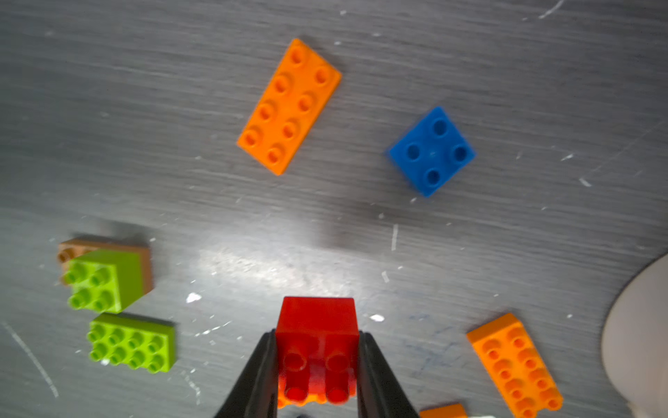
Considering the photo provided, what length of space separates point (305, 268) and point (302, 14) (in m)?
0.14

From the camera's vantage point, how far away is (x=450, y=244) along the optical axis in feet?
0.48

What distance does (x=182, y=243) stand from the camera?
170 millimetres

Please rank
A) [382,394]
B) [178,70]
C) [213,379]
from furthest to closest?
[213,379] > [178,70] > [382,394]

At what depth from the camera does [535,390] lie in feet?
0.49

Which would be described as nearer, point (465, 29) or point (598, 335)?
point (465, 29)

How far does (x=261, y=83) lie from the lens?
0.466 ft

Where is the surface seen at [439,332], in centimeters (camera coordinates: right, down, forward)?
(7.9, 7.9, 16.0)

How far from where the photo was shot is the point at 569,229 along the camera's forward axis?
13.7 centimetres

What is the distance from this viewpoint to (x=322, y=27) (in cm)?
13.2

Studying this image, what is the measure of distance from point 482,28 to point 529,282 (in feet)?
0.46

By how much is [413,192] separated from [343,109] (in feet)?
0.20

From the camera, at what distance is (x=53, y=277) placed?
19.1cm

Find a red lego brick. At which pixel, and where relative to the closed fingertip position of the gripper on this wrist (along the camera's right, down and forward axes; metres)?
(316,318), offset (-0.004, -0.011, -0.002)

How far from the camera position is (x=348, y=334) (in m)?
0.09

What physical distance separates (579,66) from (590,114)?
0.080 ft

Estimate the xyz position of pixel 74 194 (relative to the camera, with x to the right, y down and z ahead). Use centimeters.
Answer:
(-18.6, -1.1, 17.3)
